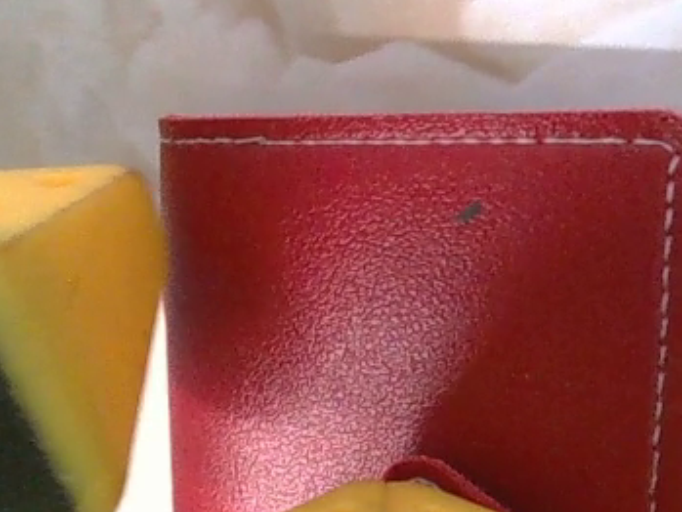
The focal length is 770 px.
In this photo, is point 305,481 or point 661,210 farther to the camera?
point 305,481

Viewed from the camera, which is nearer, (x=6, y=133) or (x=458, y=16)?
(x=458, y=16)

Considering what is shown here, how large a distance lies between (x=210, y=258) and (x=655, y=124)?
0.059 metres

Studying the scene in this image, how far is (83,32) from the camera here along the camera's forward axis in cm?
13.4

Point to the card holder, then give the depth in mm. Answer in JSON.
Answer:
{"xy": [417, 292], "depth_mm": 90}

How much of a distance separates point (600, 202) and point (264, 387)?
5.1 centimetres

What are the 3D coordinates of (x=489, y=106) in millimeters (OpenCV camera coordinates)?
(19, -19, 96)

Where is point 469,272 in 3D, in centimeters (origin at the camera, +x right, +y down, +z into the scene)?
(1.5, 0.2, 8.6)

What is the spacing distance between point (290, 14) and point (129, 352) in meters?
0.054

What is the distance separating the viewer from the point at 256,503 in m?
0.109

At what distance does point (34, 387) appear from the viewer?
67 mm

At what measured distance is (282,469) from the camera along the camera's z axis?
10.5cm

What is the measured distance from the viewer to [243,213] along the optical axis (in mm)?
101

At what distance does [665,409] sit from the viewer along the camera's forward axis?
0.079m

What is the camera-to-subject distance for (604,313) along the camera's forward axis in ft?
0.262

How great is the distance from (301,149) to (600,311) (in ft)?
0.131

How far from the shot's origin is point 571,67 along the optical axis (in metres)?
0.089

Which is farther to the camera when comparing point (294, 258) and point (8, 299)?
point (294, 258)
